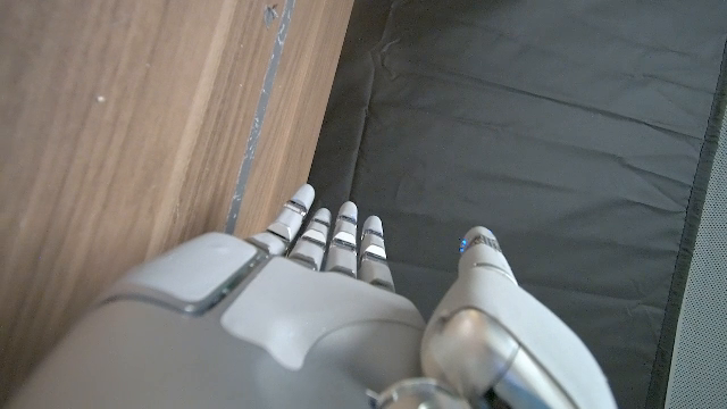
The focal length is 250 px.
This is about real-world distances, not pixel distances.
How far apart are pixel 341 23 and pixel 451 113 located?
0.267 metres

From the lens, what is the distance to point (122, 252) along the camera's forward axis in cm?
12.9

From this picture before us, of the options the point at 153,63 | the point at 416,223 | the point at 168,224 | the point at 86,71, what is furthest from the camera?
the point at 416,223

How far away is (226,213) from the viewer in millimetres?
220

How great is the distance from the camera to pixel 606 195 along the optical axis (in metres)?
0.553

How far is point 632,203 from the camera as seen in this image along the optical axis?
558 millimetres

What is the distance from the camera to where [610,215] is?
554mm

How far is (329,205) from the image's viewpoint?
0.508 m

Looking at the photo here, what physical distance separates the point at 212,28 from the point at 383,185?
389 millimetres

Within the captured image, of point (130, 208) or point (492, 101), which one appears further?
point (492, 101)

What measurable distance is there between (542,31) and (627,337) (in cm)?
64.8

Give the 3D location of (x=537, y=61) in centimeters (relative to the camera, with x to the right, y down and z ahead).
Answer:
(37.0, -30.5, 54.9)

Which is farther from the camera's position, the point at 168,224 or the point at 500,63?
the point at 500,63

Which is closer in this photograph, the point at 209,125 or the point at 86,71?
the point at 86,71

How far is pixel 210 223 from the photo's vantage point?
20.0 cm

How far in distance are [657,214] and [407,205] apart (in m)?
0.565

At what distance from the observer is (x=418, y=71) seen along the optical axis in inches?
20.82

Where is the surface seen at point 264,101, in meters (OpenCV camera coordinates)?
(-0.098, -0.098, 0.238)

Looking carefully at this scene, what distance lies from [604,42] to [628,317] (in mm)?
564

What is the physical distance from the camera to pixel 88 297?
4.59 inches

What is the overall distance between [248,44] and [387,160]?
353mm

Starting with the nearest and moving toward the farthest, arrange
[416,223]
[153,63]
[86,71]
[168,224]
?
[86,71] < [153,63] < [168,224] < [416,223]

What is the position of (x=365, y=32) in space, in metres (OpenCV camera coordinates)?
(-0.005, -0.347, 0.523)
